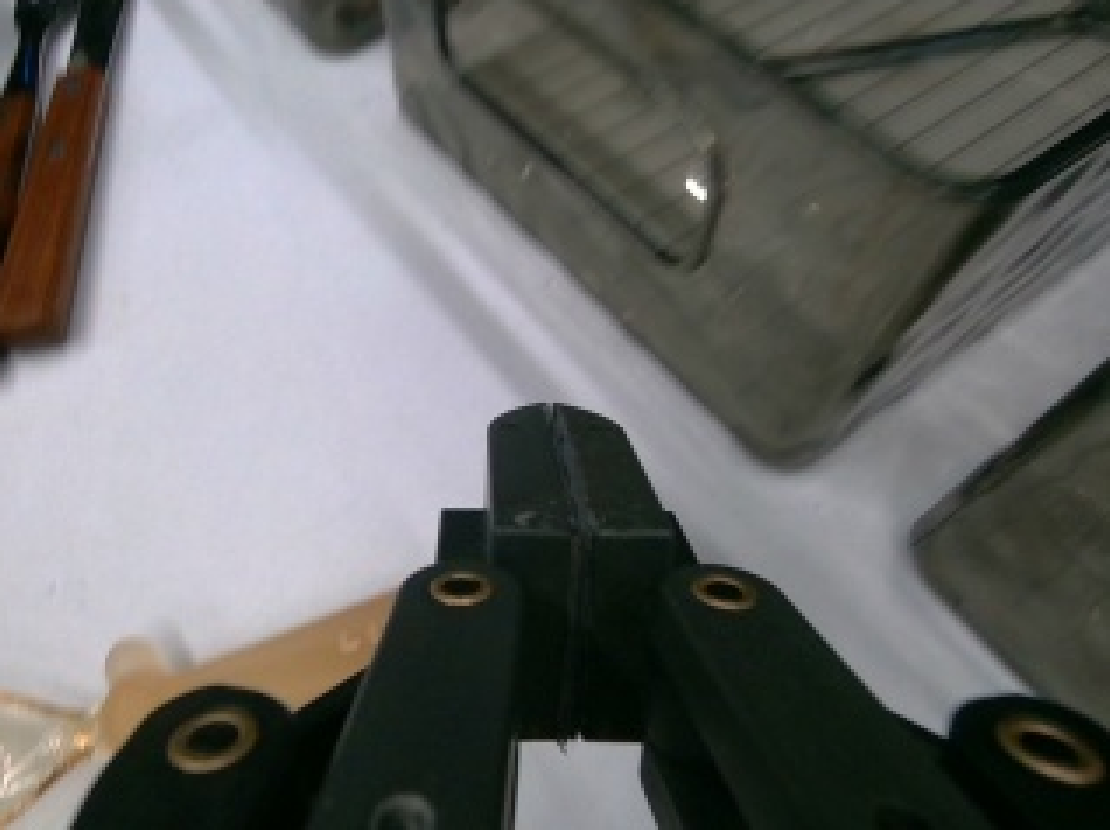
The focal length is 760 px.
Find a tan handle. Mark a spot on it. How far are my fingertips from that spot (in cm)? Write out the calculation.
Where the fingertips would meet: at (532, 454), depth ≈ 11.2 cm
Tan handle: at (26, 309), depth ≈ 17.4 cm
Forward = object depth − fingertip depth = 17.4 − 11.2 = 6.2 cm
Right of the fingertips ≈ -11.1 cm
Down from the fingertips ≈ -3.0 cm
Total distance = √(forward² + right² + down²) = √(6.2² + (-11.1)² + (-3.0)²) = 13.1 cm
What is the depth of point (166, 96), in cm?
22.9
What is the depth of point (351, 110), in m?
0.219
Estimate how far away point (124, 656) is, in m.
0.141
